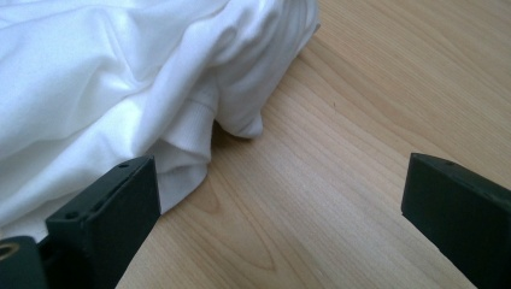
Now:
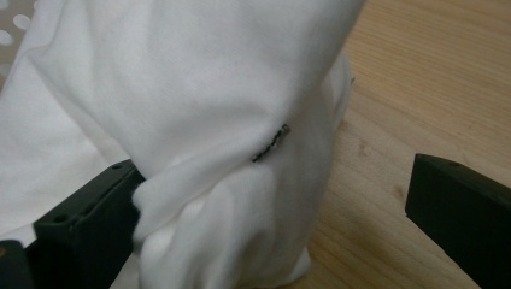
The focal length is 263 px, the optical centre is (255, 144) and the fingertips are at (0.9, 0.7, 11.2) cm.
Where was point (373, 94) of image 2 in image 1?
[328, 46]
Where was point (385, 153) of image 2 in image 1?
[336, 88]
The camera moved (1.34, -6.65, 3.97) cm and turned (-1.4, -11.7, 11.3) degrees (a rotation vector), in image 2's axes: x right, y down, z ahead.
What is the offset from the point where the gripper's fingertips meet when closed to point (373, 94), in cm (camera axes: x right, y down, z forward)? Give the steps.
Same point in image 1: (328, 46)
Lens distortion: small
Without the rotation = (328, 46) rotated by (1.4, 11.7, -11.3) degrees = (367, 12)
Shift in y = 12 - 94 = -82 px
Pixels from centre = 12 - 144 = -132 px
Depth = (focal length * move down - pixels from centre * move ahead) / shift = (263 * (-6.65) - (-132) * 3.97) / (-82) = (-1748.95 - (-524.04)) / (-82) = -1224.91 / (-82) = 14.9 cm
Right of the camera = (x - centre x) * depth / focal length = (373 - 255) * 14.9 / 263 = 6.7 cm
Down from the camera = (y - centre y) * depth / focal length = (94 - 144) * 14.9 / 263 = -2.8 cm
Offset = (right, down, depth) - fingertips = (6.7, -2.8, 14.9) - (0.9, 0.7, 11.2) = (5.8, -3.5, 3.7) cm
Between the fingers? no
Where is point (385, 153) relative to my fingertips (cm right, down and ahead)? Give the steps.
Same point in image 1: (336, 88)
Lens distortion: small
Without the rotation = (336, 88) rotated by (1.4, 11.7, -11.3) degrees = (385, 54)
Shift in y = 54 - 153 = -99 px
Pixels from centre = 54 - 144 = -90 px
Depth = (focal length * move down - pixels from centre * move ahead) / shift = (263 * (-6.65) - (-90) * 3.97) / (-99) = (-1748.95 - (-357.3)) / (-99) = -1391.65 / (-99) = 14.1 cm
Right of the camera = (x - centre x) * depth / focal length = (385 - 255) * 14.1 / 263 = 7.0 cm
Down from the camera = (y - centre y) * depth / focal length = (153 - 144) * 14.1 / 263 = 0.5 cm
Offset = (right, down, depth) - fingertips = (7.0, 0.5, 14.1) - (0.9, 0.7, 11.2) = (6.1, -0.2, 2.9) cm
Between the fingers? no
